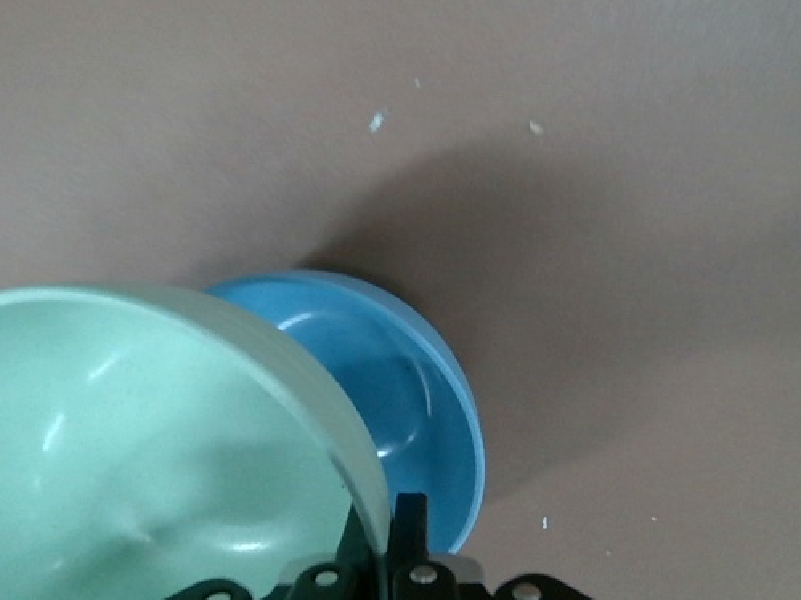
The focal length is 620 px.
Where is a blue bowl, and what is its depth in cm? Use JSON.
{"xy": [397, 369], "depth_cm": 24.3}
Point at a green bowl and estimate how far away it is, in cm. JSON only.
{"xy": [129, 443], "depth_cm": 18.2}
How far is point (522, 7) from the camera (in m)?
0.208
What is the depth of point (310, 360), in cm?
14.9
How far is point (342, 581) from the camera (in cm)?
11.5
